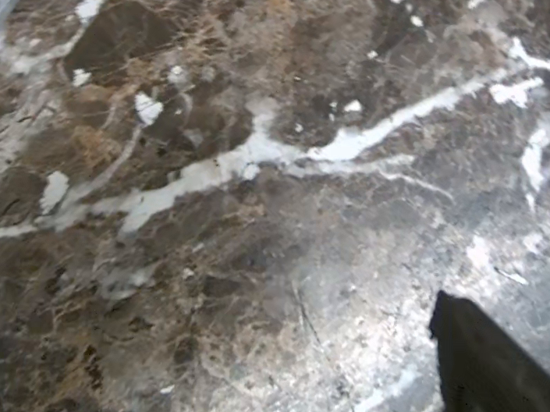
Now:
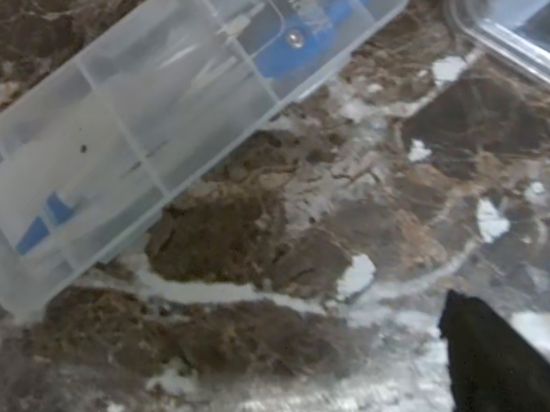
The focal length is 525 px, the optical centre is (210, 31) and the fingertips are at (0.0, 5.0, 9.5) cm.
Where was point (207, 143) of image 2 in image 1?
out of view
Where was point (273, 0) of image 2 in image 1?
out of view
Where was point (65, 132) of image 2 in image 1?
out of view
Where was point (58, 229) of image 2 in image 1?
out of view
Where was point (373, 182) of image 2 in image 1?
[50, 113]
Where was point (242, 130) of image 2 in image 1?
out of view
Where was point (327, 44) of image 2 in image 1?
out of view
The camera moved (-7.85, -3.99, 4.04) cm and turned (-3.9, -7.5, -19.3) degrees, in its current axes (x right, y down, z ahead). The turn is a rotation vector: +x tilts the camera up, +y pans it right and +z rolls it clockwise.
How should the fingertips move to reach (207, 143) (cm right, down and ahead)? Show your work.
In image 1: out of view, so can't triangulate
Depth: about 12.9 cm
Right of the camera: about -0.1 cm
Down from the camera: about 2.6 cm
Offset = (right, down, depth) - fingertips = (-0.1, 2.6, 12.9) - (0.0, 5.0, 9.5) = (-0.1, -2.4, 3.4) cm
If I closed now, would that point be between the fingertips? no
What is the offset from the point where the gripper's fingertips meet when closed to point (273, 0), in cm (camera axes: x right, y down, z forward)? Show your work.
In image 1: out of view, so can't triangulate
Depth: about 13.4 cm
Right of the camera = (x - centre x) * depth / focal length = (273 - 210) * 13.4 / 525 = 1.6 cm
Down from the camera = (y - centre y) * depth / focal length = (0 - 31) * 13.4 / 525 = -0.8 cm
Offset = (right, down, depth) - fingertips = (1.6, -0.8, 13.4) - (0.0, 5.0, 9.5) = (1.6, -5.8, 3.9) cm
If I closed now, would that point be between the fingertips? no
